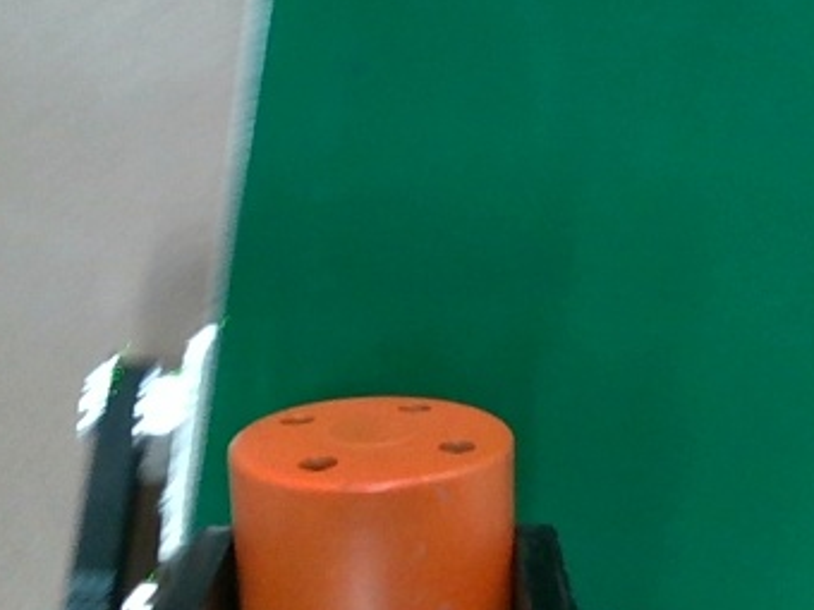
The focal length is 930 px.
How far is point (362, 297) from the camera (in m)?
0.196
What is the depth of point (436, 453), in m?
0.135
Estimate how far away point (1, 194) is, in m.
0.250
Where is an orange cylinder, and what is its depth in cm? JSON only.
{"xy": [372, 503], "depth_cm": 12.2}
